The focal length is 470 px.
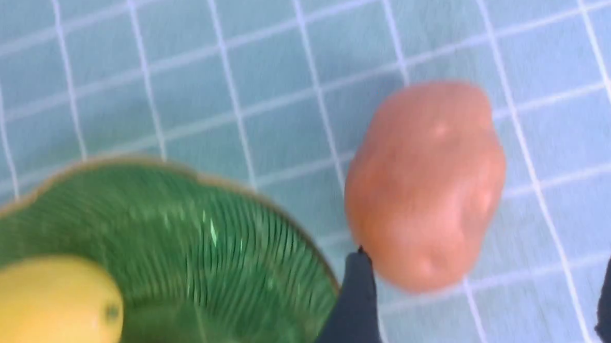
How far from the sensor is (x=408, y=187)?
194 mm

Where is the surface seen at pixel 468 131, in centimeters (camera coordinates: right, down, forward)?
(6.8, -1.7, 19.7)

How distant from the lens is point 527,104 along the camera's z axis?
0.246 metres

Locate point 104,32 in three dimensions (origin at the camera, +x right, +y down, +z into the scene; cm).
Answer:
(-12.2, -8.4, 28.7)

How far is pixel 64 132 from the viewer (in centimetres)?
28.6

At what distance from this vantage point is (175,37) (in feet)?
0.914

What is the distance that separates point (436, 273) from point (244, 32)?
0.561ft

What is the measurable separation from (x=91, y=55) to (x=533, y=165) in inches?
10.23

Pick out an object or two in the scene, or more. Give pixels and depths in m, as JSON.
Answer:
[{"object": "potato", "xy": [426, 187], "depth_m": 0.193}]

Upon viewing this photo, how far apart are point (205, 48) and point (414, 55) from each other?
120mm

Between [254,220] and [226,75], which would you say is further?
[226,75]

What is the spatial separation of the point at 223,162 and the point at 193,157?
19mm

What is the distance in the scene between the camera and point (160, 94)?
10.95 inches

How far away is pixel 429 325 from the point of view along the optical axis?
0.800 ft

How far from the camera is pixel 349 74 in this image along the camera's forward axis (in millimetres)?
262

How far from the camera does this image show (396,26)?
0.852 feet

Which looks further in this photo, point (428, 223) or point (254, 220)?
point (254, 220)
